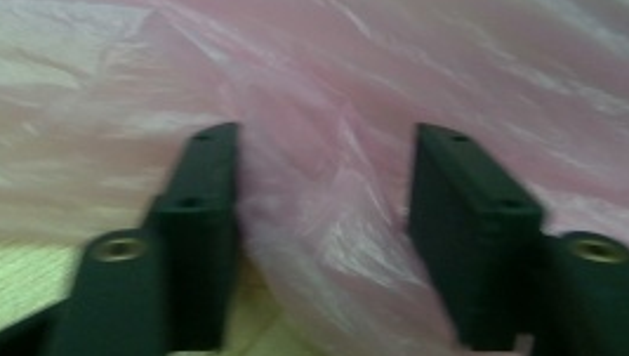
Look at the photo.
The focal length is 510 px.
Guess how far the surface at [359, 352] is from the lens.
Approximately 8.2 cm.
Verify: the surface at [45, 137] has smaller depth from the camera than the surface at [201, 232].
nope
Quick one: depth of the surface at [389, 137]?
Roughly 10.2 cm from the viewpoint.
